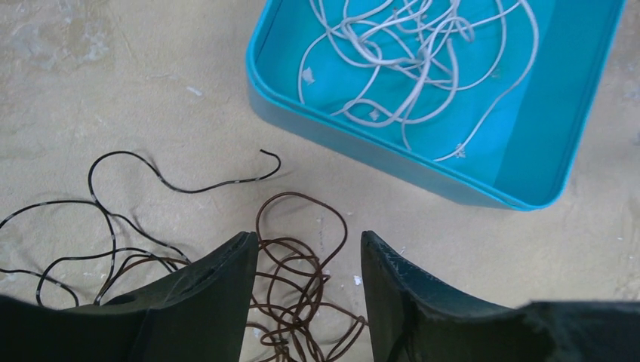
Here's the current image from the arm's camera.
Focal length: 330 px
Q: How far from the camera would you say the bright blue-green plastic tray at 363,147 is?
A: 17.4 cm.
Q: Nearer to camera: point 532,208, or point 382,254?
A: Point 382,254.
Q: Which is closer to the camera if you compare point 604,185 and point 163,324?
A: Point 163,324.
Q: Is point 209,58 out past 37 cm from the camera? Answer yes or no.
A: No.
Q: Is the gap between the camera and point 135,43 smaller than 8 cm? Answer yes or no.
A: No.
Q: If I drew a straight line from point 163,324 to the bright blue-green plastic tray at 363,147, how long would it be?
A: 13.2 cm.
Q: 10 cm — is point 547,53 closer than that to the camera? Answer yes or no.
A: No.
